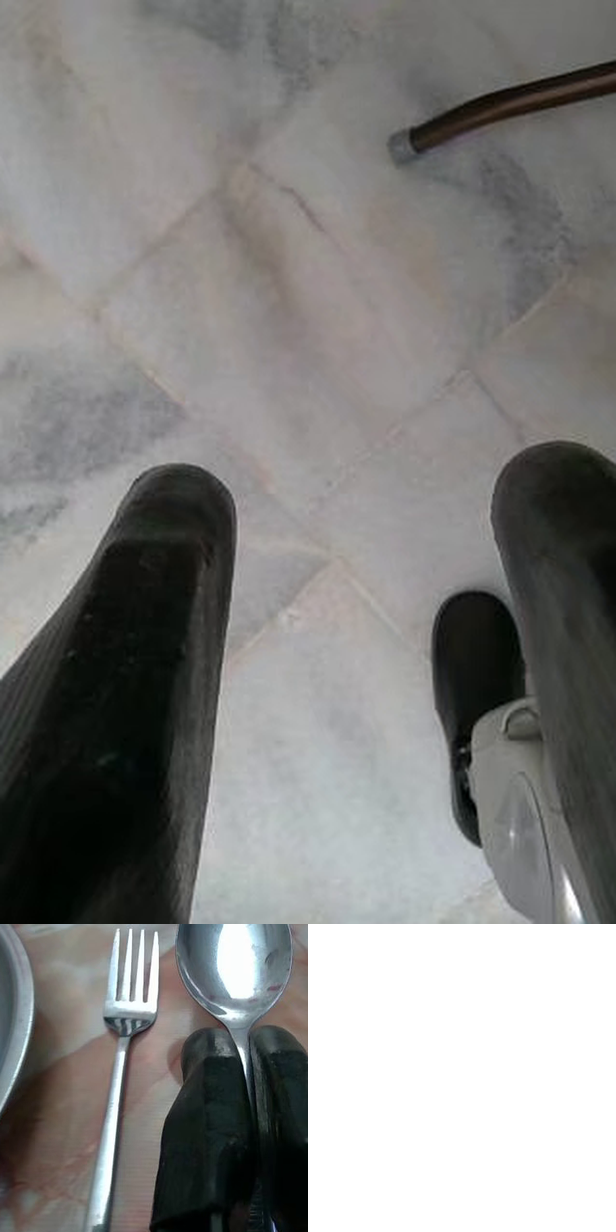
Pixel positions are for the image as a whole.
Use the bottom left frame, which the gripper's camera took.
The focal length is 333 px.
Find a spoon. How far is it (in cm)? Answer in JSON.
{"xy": [234, 942], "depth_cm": 12.0}
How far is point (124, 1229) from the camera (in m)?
0.095
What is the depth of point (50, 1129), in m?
0.112
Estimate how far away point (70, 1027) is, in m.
0.139
